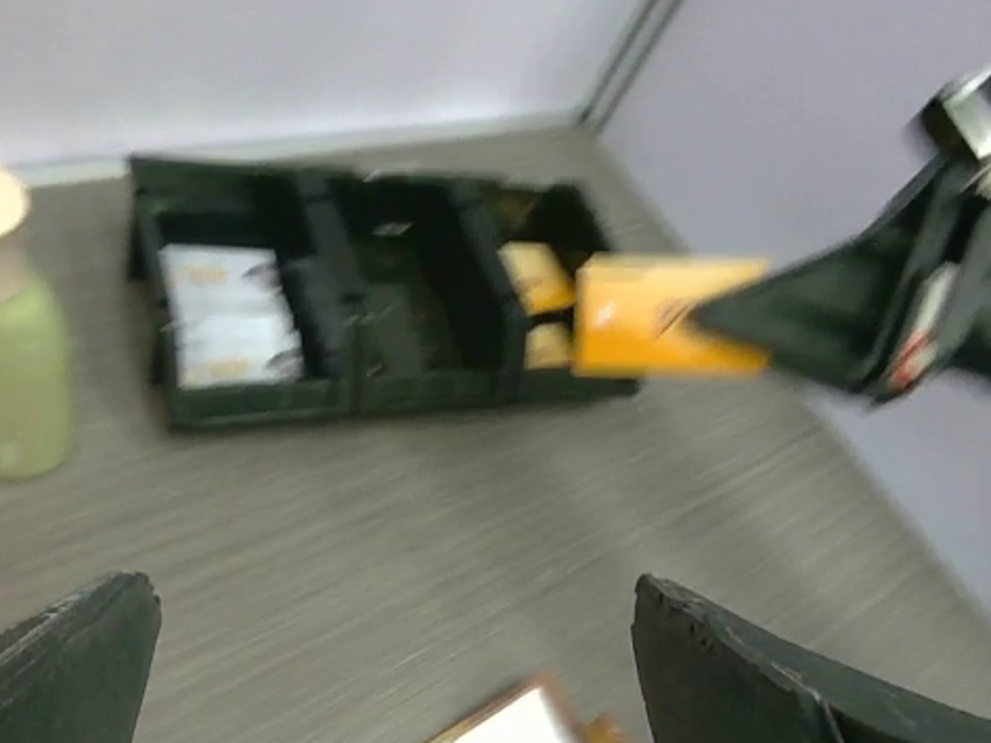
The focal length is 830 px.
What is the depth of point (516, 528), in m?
0.571
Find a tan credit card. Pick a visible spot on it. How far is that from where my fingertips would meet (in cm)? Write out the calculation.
Where the fingertips would meet: pixel (392, 591), depth ≈ 14.9 cm
Tan credit card: pixel (633, 298), depth ≈ 38.9 cm
Ahead = object depth − fingertip depth = 38.9 − 14.9 = 24.0 cm
Right of the fingertips ≈ 10.9 cm
Down from the fingertips ≈ -10.9 cm
Total distance = √(ahead² + right² + down²) = √(24.0² + 10.9² + (-10.9)²) = 28.5 cm
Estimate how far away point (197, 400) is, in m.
0.486
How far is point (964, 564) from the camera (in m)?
0.716
